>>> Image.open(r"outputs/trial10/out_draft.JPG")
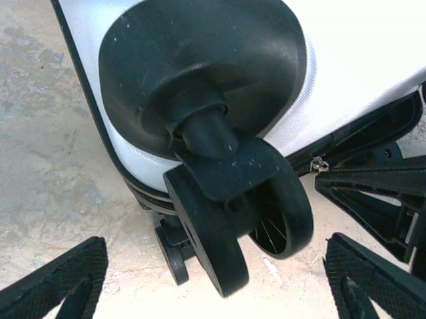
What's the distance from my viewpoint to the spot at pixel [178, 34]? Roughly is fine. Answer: 85 mm
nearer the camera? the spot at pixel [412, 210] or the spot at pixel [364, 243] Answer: The spot at pixel [412, 210]
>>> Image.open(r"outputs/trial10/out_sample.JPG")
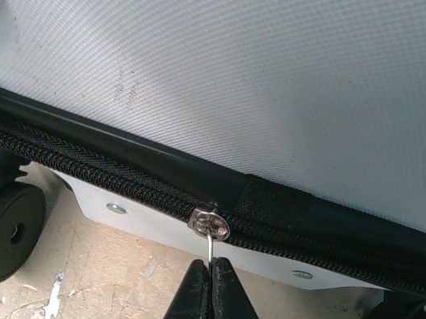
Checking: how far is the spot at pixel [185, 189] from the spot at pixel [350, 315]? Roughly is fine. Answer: 184 mm
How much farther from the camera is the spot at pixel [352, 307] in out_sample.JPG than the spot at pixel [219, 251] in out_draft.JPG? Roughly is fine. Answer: 133 mm
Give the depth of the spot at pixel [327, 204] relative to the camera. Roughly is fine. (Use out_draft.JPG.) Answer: 333 mm
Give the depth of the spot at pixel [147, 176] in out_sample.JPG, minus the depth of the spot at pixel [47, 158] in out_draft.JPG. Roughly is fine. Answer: -174 mm
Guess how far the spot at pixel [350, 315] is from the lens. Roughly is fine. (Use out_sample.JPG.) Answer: 215 mm
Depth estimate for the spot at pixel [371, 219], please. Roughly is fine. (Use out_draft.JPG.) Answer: 191 mm
